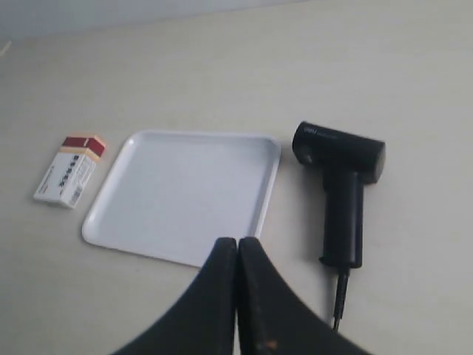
The gap from the gripper tips to the scanner is around 0.285 m.
Measured against the claw, the tray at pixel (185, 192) lies left.
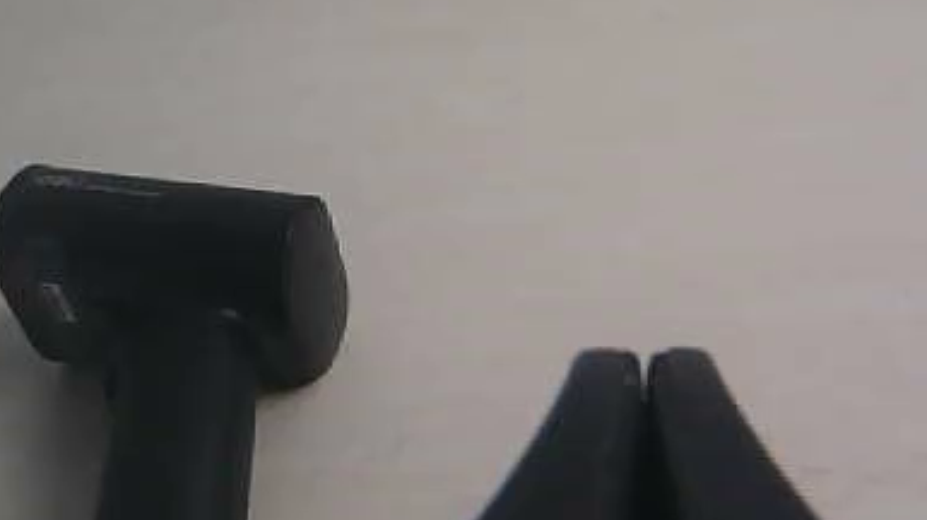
The gap from the gripper tips to the scanner at pixel (172, 374) is around 0.245 m.
